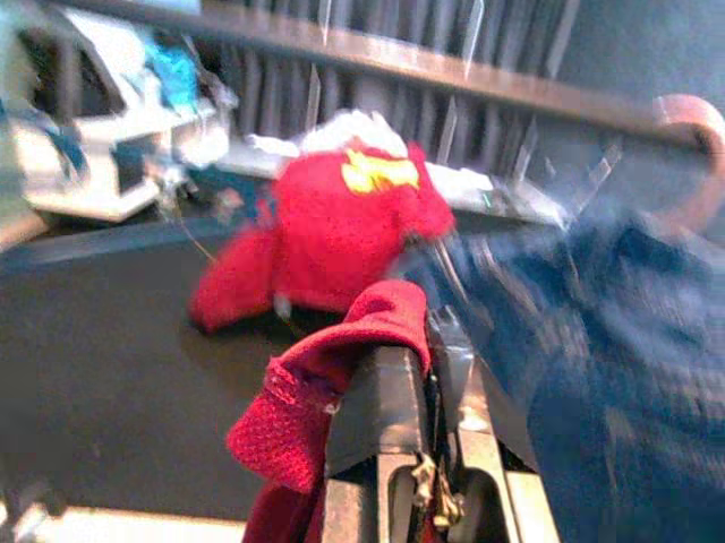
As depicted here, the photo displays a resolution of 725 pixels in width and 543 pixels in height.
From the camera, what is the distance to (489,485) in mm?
63

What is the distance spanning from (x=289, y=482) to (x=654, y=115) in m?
0.267

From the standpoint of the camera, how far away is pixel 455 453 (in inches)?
2.59

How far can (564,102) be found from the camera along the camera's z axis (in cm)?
25.0

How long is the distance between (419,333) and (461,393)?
1.4 centimetres

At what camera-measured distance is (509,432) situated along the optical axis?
0.070 meters

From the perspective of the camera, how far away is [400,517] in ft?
0.206

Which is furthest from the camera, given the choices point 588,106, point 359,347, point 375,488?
point 588,106

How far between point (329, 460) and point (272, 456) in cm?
2.6

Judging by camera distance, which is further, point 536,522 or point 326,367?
point 326,367

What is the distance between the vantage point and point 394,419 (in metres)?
0.067

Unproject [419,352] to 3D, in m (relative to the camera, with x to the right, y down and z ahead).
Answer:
(0.010, 0.015, 0.079)

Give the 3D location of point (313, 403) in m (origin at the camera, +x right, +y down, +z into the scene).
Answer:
(-0.009, 0.026, 0.087)

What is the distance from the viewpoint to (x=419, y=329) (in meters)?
0.085

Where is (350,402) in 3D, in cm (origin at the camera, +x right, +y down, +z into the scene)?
(-0.2, 2.2, 7.5)

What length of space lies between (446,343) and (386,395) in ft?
0.058

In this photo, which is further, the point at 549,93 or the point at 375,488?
the point at 549,93

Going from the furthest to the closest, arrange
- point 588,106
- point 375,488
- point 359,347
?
point 588,106, point 359,347, point 375,488

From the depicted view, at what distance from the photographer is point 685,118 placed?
248 millimetres

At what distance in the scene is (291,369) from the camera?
0.283ft

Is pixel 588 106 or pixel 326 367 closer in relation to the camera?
pixel 326 367

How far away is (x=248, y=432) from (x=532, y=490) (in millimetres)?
53
